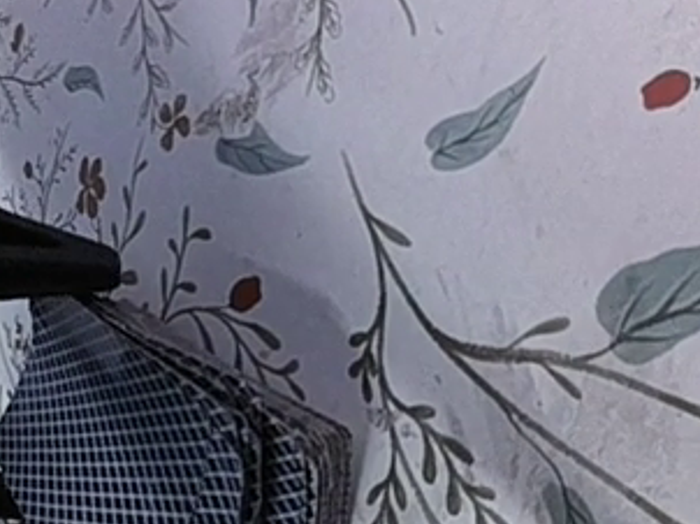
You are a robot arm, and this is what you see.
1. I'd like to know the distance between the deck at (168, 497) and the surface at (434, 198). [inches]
2.9
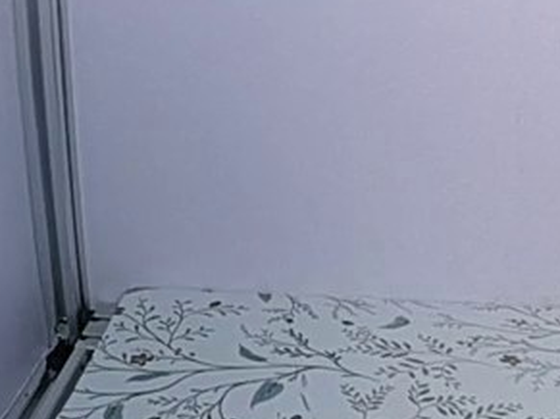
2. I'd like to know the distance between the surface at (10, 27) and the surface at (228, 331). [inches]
10.6
